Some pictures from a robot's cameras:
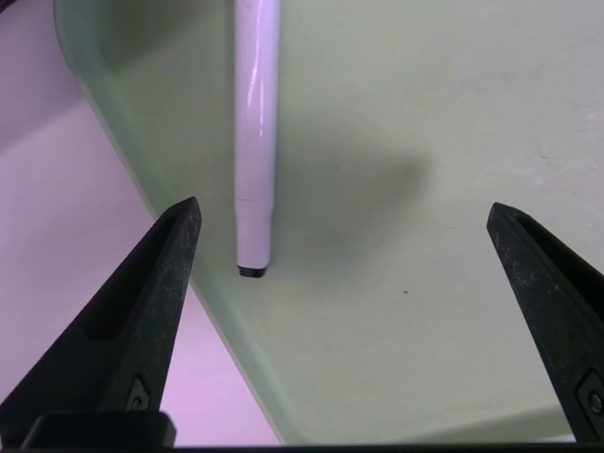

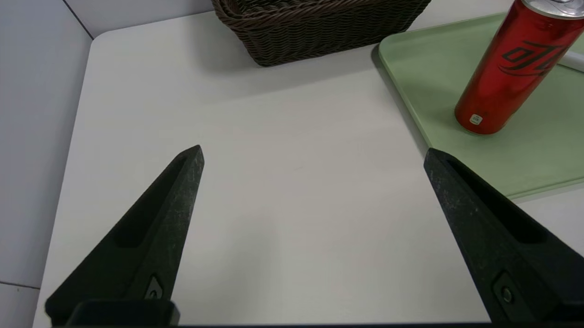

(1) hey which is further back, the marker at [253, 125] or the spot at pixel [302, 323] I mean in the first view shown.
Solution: Depth comparison of the marker at [253, 125] and the spot at pixel [302, 323]: the farther is the spot at pixel [302, 323].
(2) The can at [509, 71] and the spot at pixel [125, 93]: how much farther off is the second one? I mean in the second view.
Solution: Relative to the can at [509, 71], the spot at pixel [125, 93] is further back by 16.1 cm.
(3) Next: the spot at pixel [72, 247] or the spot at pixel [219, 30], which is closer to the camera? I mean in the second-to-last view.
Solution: Looking at the spot at pixel [72, 247] and the spot at pixel [219, 30], what sits nearer the lens is the spot at pixel [219, 30].
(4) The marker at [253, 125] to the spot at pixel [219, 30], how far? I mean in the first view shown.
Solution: The spot at pixel [219, 30] lies at a distance from the marker at [253, 125] of about 4.2 cm.
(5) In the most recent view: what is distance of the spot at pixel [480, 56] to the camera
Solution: The estimated depth of the spot at pixel [480, 56] from the camera is 40.8 cm.
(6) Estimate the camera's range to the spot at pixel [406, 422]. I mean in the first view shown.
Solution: The spot at pixel [406, 422] is at a depth of 20.3 cm.
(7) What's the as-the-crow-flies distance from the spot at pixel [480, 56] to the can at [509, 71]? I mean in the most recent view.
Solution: The Euclidean distance from the spot at pixel [480, 56] to the can at [509, 71] measures 17.2 cm.
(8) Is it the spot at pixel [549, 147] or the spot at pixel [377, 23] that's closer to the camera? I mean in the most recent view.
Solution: Of the spot at pixel [549, 147] and the spot at pixel [377, 23], the one in front from the camera's view is the spot at pixel [549, 147].
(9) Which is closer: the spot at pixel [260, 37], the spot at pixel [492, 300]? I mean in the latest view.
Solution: Comparing the spot at pixel [260, 37] with the spot at pixel [492, 300], the nearer to the camera is the spot at pixel [492, 300].
